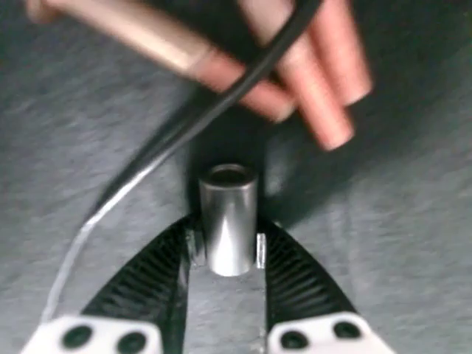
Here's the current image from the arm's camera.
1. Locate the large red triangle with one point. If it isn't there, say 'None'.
None
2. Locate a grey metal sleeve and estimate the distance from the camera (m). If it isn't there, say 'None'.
(229, 220), 0.110 m
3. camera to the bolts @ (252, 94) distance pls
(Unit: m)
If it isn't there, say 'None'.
Somewhere near 0.104 m.
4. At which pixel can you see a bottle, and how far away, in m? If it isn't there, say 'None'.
None
